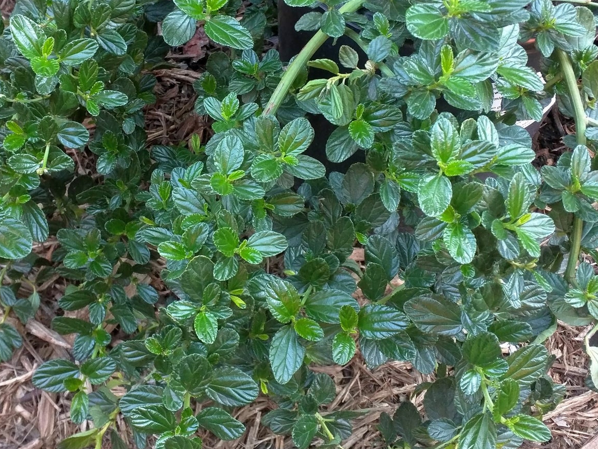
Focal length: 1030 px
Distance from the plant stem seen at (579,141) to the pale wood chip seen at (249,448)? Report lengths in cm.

Around 39.0 centimetres

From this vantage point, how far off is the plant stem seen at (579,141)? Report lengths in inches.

Around 30.0 inches

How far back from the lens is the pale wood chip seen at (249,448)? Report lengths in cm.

Around 90.9 centimetres

